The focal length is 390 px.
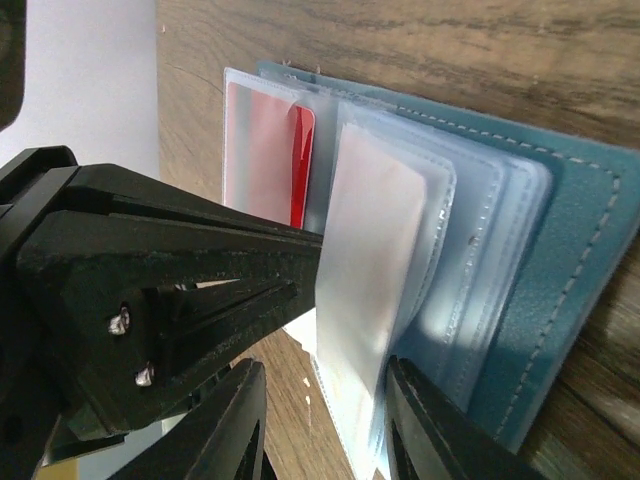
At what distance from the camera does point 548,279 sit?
2.74 inches

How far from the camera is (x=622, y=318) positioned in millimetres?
63

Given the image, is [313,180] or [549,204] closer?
[549,204]

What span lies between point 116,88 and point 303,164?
18.71 inches

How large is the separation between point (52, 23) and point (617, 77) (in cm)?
55.6

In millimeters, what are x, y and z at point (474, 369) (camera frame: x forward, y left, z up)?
(82, -33, -27)

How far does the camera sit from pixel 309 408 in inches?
6.88

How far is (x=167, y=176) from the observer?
0.460m

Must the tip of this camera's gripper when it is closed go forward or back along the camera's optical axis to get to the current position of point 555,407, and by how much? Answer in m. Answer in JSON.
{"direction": "back", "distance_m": 0.020}

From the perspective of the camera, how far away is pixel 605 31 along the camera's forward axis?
2.43 inches

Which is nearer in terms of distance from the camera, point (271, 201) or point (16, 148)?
point (271, 201)

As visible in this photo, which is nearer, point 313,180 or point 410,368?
point 410,368

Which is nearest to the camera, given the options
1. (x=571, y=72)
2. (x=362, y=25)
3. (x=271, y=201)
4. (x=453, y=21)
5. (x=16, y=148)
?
(x=571, y=72)

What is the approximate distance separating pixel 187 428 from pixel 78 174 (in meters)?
0.083

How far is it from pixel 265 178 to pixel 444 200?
8.4cm

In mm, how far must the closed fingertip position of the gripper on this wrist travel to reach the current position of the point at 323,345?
26

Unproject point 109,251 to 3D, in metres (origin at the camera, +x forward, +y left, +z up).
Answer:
(0.086, 0.046, -0.003)

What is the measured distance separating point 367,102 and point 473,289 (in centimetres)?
6.5

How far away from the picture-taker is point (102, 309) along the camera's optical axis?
0.296 ft

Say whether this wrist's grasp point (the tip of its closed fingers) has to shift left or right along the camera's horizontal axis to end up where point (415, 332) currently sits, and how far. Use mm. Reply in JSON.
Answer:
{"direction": "right", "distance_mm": 21}

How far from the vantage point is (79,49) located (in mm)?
458

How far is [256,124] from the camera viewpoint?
0.142 m

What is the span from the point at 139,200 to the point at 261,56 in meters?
0.108

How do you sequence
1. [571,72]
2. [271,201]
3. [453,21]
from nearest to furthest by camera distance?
[571,72], [453,21], [271,201]

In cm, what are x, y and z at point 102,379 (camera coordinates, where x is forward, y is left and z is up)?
(9.9, 5.5, -3.6)

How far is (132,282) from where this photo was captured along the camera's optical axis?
0.300 feet

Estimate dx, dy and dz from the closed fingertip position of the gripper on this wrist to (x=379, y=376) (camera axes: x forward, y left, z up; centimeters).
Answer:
(0.0, -1.3, 0.1)
